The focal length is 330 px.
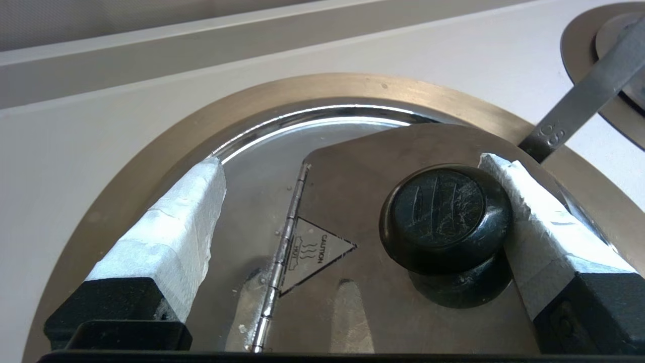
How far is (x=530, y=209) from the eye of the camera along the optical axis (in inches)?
3.80

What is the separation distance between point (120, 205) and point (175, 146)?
0.152 feet

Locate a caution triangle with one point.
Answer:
(312, 249)

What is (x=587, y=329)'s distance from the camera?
2.83 inches

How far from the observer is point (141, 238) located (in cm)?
8.6

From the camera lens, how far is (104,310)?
2.69 inches

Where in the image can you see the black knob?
(446,214)

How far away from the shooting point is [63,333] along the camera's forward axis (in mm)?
65

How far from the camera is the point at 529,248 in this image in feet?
0.314

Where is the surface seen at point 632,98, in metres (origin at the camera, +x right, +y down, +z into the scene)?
(0.250, -0.071, 0.260)

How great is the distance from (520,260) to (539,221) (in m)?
0.015

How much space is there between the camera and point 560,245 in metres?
0.084

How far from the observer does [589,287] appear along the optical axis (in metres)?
0.073

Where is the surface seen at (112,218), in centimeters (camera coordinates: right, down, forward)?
(-10.3, 1.6, 15.9)

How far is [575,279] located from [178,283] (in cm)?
9.9

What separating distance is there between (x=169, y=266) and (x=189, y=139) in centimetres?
13.0

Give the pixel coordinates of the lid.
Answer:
[252, 152]
